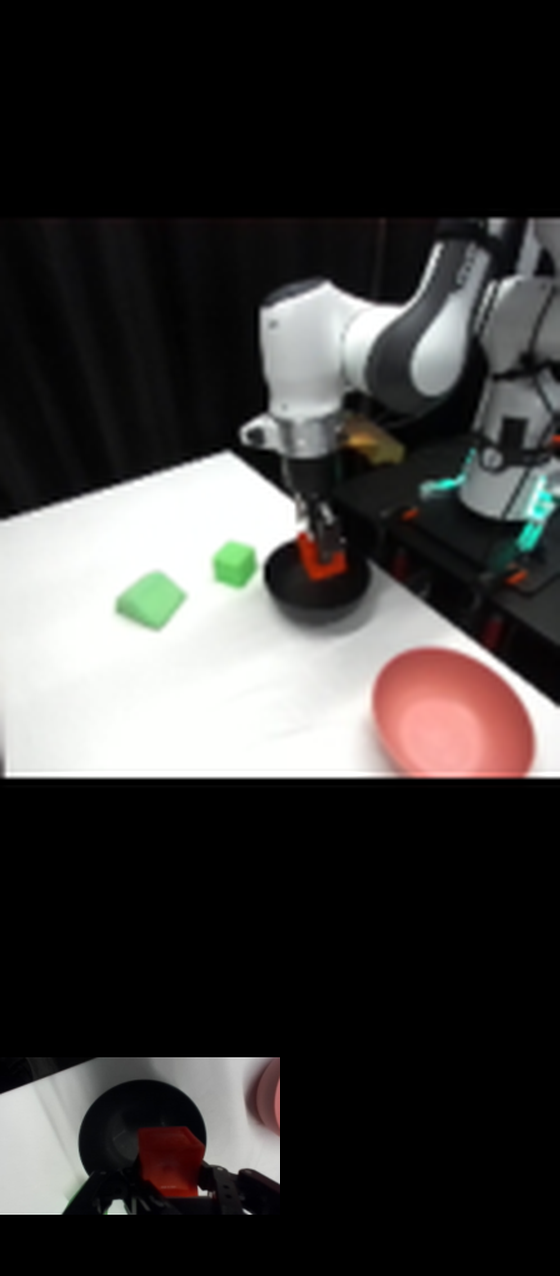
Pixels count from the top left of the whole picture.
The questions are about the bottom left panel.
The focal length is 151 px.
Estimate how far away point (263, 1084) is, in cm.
23.5
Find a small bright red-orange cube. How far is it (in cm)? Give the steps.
Pixel: (169, 1160)
Endpoints: (140, 1162), (201, 1162)
Span in the image = 201 - 140 = 61 px
Actual span: about 5.2 cm
Depth = focal length * actual span / span in the image = 151 * 5.2 / 61 = 12.9 cm
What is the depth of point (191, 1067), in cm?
24.7
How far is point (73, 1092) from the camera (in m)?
0.242
